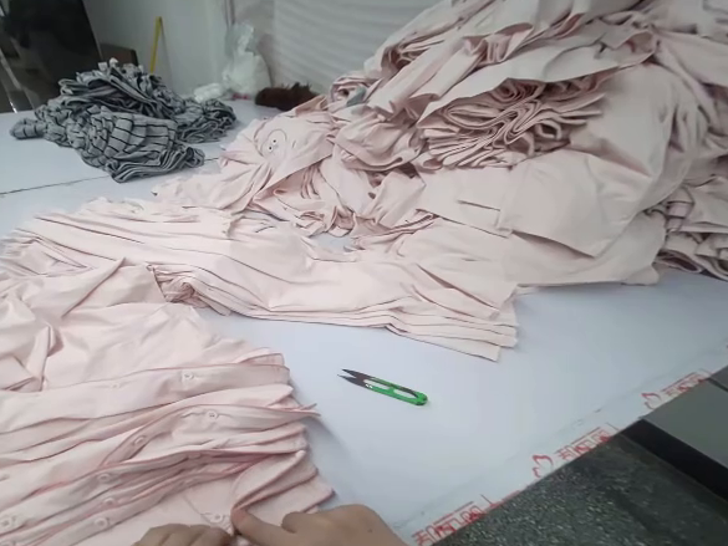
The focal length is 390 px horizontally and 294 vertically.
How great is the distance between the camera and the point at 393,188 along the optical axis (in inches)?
32.97

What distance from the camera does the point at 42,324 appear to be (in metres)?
0.408

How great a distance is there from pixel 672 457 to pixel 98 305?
1903 millimetres

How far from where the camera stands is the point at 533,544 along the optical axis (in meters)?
1.066

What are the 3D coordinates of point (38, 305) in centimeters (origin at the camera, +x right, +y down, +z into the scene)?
(-43.0, 5.2, 42.6)

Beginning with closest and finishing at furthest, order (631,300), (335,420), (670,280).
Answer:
(335,420), (631,300), (670,280)

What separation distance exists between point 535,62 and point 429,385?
1.852 feet

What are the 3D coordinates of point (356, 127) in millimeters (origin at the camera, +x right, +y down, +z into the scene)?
(-28, -363, 838)

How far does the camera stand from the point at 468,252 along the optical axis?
0.694 m

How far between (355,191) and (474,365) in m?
0.527

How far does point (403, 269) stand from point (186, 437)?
45.6cm

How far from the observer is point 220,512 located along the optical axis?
28.8 cm

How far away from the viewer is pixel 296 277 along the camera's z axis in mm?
609

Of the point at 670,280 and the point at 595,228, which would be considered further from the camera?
the point at 670,280

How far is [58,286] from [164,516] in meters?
0.405

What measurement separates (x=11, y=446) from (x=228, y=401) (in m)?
0.216

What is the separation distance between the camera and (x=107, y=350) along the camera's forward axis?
15.46 inches

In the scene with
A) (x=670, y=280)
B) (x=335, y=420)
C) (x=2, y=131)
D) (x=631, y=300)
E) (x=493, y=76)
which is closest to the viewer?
(x=335, y=420)

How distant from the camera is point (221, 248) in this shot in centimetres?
57.4

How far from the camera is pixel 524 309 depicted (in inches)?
26.25

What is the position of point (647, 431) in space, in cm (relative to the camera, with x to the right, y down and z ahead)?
(95.0, 75.3, 157.1)

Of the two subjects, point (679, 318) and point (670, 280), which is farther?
point (670, 280)
